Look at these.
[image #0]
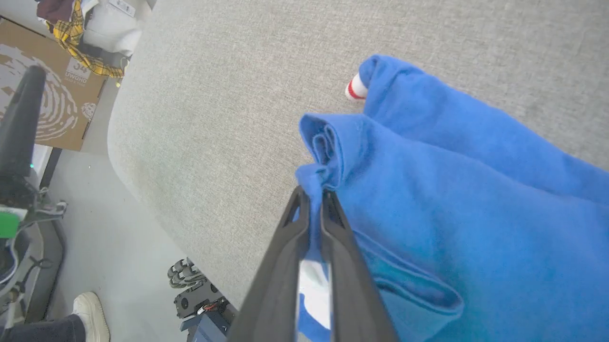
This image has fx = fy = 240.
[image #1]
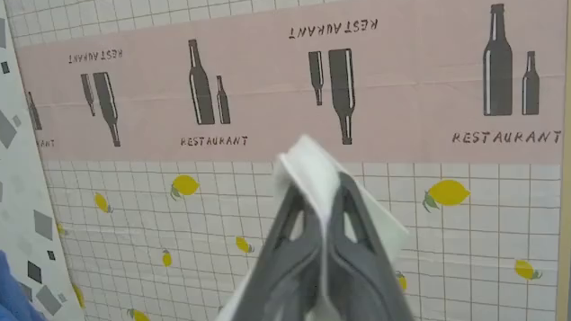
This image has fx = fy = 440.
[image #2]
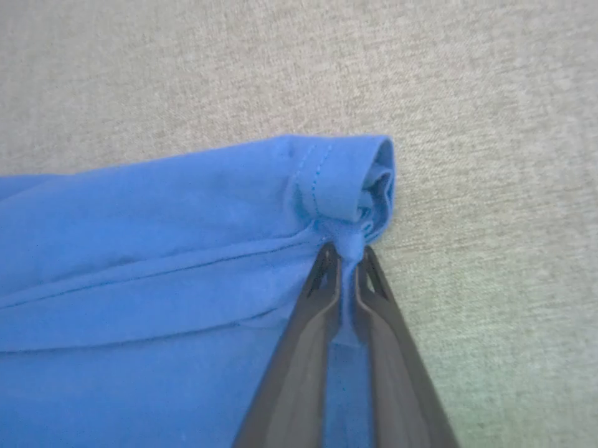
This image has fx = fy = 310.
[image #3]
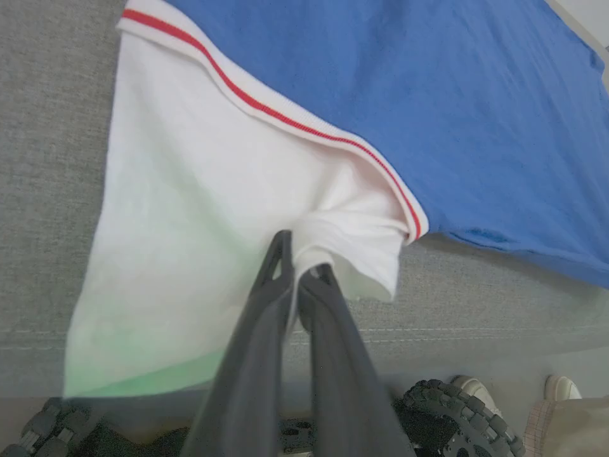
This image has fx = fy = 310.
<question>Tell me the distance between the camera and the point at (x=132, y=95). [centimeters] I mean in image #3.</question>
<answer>Approximately 11.9 cm</answer>
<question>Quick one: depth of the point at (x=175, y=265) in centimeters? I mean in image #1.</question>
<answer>Approximately 108.9 cm</answer>
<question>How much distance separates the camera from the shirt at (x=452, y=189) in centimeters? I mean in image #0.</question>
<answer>Approximately 12.2 cm</answer>
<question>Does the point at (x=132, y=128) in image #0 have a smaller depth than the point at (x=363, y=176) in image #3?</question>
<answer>No</answer>
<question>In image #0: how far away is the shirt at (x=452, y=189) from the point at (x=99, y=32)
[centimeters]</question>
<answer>Approximately 146.7 cm</answer>
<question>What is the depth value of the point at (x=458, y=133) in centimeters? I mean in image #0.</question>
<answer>Approximately 13.3 cm</answer>
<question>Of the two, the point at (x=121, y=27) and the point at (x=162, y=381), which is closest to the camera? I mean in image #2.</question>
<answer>The point at (x=162, y=381)</answer>
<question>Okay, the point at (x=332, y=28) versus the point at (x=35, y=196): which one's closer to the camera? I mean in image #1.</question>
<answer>The point at (x=332, y=28)</answer>
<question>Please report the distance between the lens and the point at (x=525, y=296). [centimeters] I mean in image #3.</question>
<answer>Approximately 26.7 cm</answer>
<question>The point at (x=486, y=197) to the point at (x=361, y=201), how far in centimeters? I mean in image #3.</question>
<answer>Approximately 13.0 cm</answer>
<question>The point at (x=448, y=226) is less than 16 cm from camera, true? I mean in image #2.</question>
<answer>Yes</answer>
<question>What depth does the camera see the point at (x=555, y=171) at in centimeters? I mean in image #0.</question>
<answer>Approximately 11.4 cm</answer>
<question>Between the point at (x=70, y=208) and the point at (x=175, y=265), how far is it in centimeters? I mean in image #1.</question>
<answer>Approximately 33.8 cm</answer>
